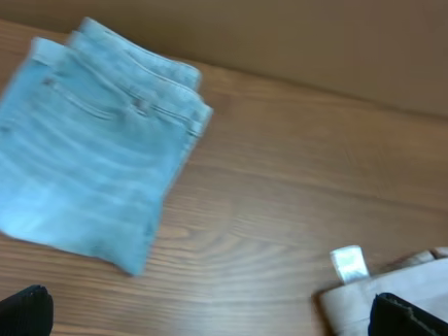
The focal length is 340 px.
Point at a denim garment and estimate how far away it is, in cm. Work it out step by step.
Position in the image: (62, 175)
Opposite edges: (30, 240), (123, 39)
Size in the image = sqrt((123 - 30)^2 + (240 - 39)^2) = 221 px
Real size: about 25.8 cm
Depth = focal length * real size / size in the image = 340 * 25.8 / 221 = 39.7 cm
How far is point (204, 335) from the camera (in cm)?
36.9
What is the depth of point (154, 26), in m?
0.449
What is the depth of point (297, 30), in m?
0.417
